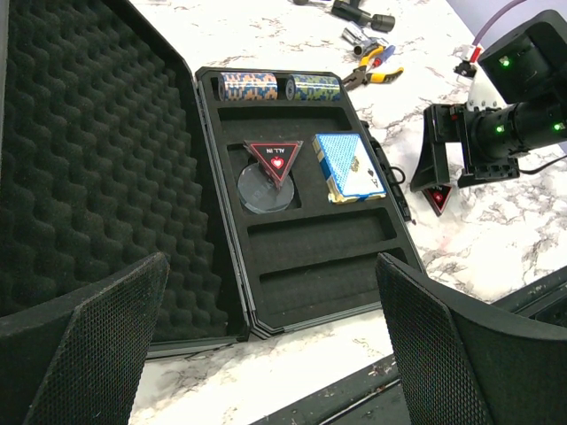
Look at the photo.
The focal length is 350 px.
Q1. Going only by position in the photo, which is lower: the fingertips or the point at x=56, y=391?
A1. the point at x=56, y=391

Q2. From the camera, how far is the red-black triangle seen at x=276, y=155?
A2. 0.397 m

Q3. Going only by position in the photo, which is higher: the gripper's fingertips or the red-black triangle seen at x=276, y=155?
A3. the red-black triangle seen at x=276, y=155

